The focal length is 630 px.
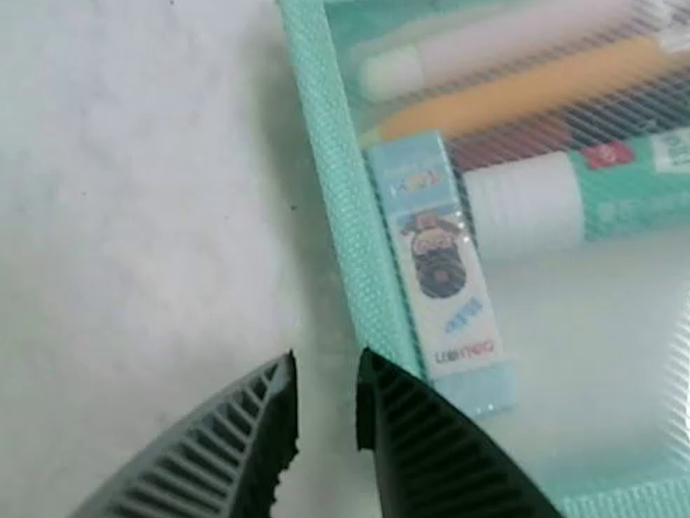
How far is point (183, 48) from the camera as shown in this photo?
165 millimetres

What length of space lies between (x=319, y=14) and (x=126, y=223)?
0.230 ft

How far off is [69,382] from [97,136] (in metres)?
0.06

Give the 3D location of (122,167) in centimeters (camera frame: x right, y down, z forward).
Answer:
(-5.7, -2.3, 16.1)

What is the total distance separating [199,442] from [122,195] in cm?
8.1

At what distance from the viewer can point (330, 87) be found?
150 millimetres

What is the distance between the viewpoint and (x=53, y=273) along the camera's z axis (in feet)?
0.52

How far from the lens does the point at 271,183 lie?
0.15 m

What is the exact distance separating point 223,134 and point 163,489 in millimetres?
92

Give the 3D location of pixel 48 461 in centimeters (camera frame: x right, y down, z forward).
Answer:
(-7.0, 4.8, 15.1)

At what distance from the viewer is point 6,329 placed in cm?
16.0

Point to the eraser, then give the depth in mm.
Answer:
[438,267], 141 mm

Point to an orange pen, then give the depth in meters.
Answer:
(589, 77), 0.144 meters

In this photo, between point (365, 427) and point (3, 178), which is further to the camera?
point (3, 178)

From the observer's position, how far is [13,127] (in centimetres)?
17.5

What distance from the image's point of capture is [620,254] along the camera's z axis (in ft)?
0.47

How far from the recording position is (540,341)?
142mm

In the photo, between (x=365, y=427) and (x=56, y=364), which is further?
(x=56, y=364)
